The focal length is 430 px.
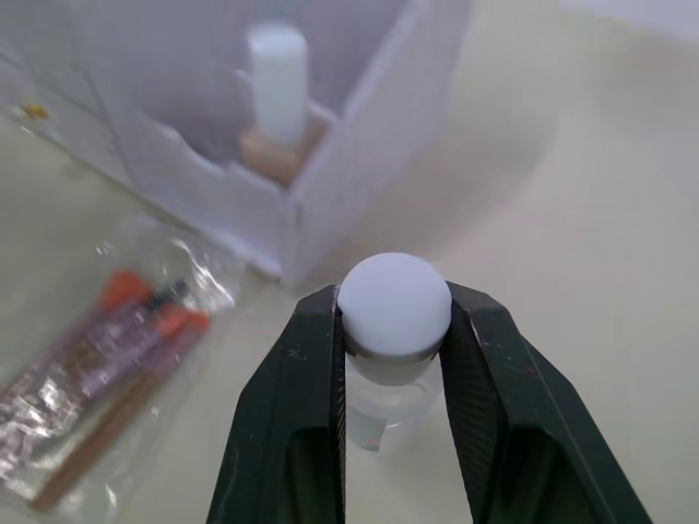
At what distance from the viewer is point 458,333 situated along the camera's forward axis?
80 mm

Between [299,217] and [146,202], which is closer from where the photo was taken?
[299,217]

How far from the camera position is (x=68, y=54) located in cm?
19.5

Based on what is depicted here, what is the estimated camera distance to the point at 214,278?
0.242m

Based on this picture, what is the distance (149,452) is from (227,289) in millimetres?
88

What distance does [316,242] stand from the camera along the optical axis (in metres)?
0.236

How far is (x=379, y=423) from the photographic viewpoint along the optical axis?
107 millimetres

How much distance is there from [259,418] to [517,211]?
0.909 ft

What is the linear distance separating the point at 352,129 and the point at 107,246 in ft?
0.521

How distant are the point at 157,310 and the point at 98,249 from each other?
0.199 feet

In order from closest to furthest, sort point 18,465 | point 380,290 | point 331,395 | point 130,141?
point 331,395 → point 380,290 → point 18,465 → point 130,141

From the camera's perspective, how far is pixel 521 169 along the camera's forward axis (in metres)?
0.327

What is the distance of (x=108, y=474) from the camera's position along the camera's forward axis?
17.9 centimetres

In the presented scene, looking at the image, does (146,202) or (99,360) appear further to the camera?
(146,202)

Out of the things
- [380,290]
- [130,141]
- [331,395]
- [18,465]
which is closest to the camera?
[331,395]

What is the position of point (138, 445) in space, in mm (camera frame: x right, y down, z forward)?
(-93, 84, 187)

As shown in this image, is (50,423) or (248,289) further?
(248,289)

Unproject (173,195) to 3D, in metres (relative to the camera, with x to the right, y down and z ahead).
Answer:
(-0.103, -0.035, 0.249)

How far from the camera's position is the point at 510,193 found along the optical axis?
0.310 meters

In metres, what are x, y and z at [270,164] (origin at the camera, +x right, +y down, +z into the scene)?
(-0.038, -0.044, 0.204)

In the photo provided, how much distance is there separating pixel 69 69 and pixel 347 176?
14.4cm

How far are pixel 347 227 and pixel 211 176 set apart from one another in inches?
3.51

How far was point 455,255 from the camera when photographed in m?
0.270
